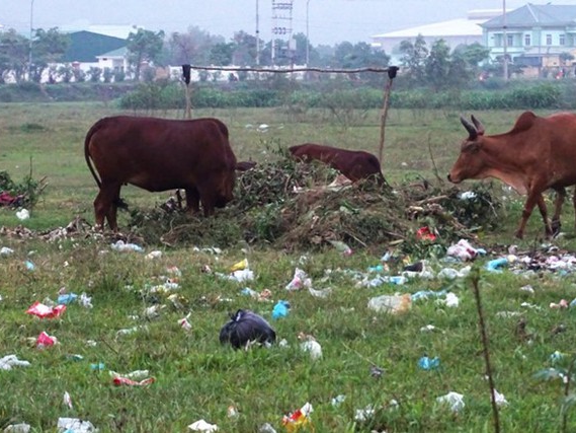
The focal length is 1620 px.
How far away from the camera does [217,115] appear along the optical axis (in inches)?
1991

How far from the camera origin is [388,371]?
7776 millimetres

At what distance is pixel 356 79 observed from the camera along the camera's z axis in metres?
73.8

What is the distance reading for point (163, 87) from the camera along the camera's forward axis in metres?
49.8

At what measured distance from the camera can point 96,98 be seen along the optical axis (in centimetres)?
7815

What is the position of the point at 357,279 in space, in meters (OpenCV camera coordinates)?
(0.50, 0.45, 11.51)

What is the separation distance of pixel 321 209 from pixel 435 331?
19.2ft

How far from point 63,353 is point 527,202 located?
8323 millimetres

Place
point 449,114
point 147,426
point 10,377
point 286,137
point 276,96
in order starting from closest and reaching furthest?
point 147,426 → point 10,377 → point 286,137 → point 449,114 → point 276,96

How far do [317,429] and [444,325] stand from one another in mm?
2967

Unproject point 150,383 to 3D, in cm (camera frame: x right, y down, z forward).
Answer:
(-63, 77, 745)

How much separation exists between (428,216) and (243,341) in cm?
713

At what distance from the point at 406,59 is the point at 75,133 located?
34.4 m

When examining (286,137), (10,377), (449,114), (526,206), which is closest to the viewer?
(10,377)

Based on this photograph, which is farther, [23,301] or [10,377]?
[23,301]

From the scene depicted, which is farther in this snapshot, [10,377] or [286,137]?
[286,137]

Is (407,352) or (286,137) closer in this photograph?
(407,352)

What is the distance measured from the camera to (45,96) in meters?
77.5

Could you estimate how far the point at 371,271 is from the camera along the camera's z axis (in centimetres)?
1213

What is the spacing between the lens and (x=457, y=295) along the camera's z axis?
10217 millimetres

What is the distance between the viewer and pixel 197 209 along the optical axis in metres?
16.7

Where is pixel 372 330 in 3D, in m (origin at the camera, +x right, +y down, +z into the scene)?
(0.47, 0.63, 9.04)

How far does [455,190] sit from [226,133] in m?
2.41
